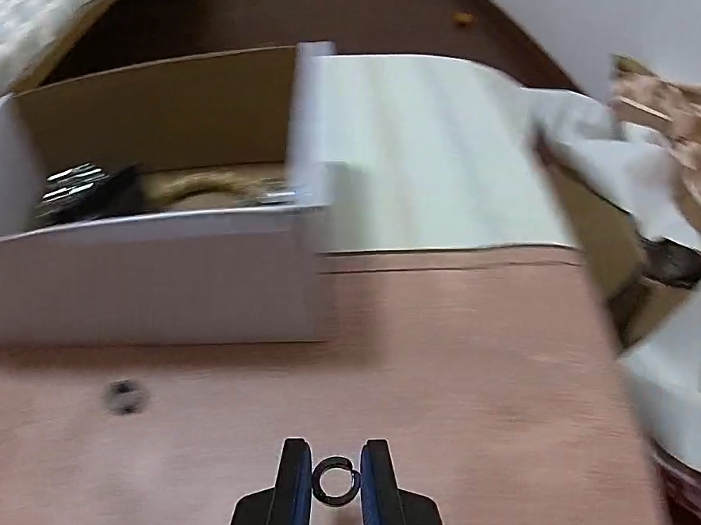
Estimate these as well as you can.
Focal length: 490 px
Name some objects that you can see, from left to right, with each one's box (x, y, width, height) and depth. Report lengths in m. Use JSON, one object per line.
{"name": "black plastic object", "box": [47, 164, 104, 62], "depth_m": 0.228}
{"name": "small metal nut", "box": [105, 379, 42, 36], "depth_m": 0.181}

